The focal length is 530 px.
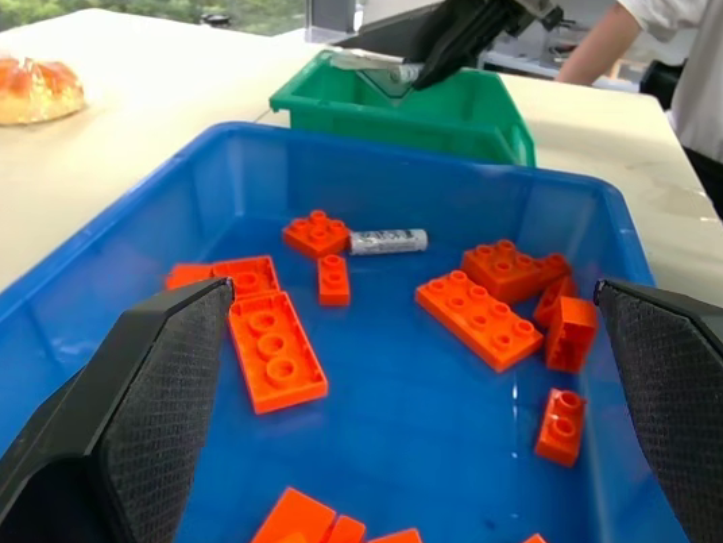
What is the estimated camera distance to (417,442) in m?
0.21

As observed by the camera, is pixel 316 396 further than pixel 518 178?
No

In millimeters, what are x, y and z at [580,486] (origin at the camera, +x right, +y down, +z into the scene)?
(81, 80, 196)

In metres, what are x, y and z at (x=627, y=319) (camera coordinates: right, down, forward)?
(0.046, 0.008, 0.091)

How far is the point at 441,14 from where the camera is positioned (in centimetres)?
31.3

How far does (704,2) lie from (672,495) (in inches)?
40.78

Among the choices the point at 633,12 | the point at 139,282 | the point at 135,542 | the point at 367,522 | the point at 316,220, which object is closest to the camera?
the point at 135,542

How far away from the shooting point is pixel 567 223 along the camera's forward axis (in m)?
0.29

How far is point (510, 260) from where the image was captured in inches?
11.05

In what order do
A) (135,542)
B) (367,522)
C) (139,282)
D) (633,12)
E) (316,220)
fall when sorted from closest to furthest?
(135,542)
(367,522)
(139,282)
(316,220)
(633,12)

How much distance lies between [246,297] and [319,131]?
4.70 inches

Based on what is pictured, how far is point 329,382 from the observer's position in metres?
0.23

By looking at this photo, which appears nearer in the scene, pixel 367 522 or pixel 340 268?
pixel 367 522

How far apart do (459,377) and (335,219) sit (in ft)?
0.42

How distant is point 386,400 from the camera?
0.723 feet

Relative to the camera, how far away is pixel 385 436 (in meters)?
0.21

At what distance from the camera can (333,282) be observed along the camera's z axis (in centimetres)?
25.9

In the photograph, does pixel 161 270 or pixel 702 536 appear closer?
pixel 702 536

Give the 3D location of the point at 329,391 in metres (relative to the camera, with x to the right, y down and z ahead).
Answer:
(-0.013, 0.050, 0.221)

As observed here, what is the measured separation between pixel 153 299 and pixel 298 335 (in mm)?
150

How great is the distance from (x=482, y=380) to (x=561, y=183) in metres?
0.12

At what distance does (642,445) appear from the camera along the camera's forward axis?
3.32 inches

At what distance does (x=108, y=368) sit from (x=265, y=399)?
14.3 cm
